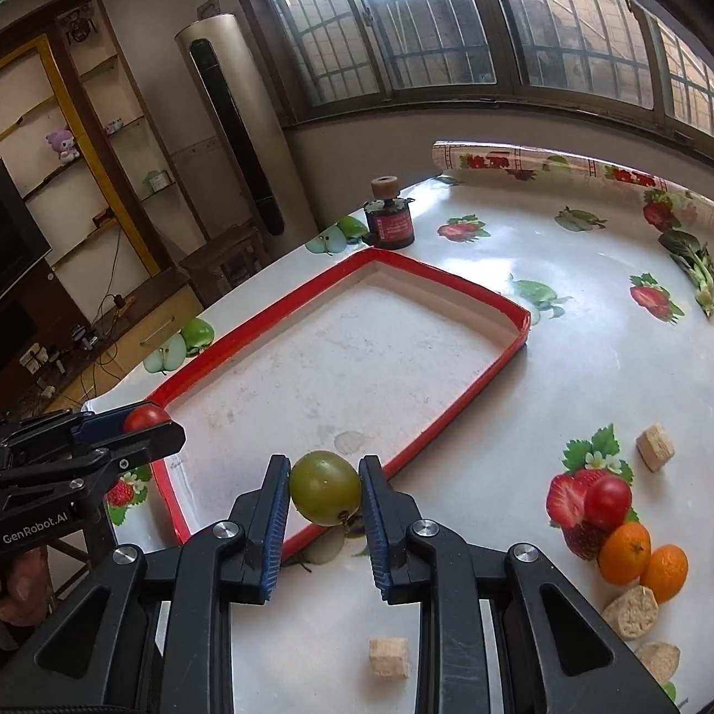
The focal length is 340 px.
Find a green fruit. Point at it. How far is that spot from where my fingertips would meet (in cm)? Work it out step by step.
Where the fingertips would meet: pixel (324, 471), depth ≈ 12.9 cm
Green fruit: pixel (323, 481), depth ≈ 10.7 cm
Forward = object depth - fingertip depth = 10.7 - 12.9 = -2.2 cm
Right of the fingertips ≈ 0.0 cm
Down from the fingertips ≈ -0.3 cm
Total distance = √(forward² + right² + down²) = √((-2.2)² + 0.0² + (-0.3)²) = 2.2 cm
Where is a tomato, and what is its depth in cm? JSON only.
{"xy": [146, 415], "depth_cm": 17.0}
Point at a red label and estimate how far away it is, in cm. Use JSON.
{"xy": [396, 227], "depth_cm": 38.0}
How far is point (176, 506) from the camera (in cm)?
21.3
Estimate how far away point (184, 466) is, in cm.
26.2
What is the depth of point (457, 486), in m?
0.19
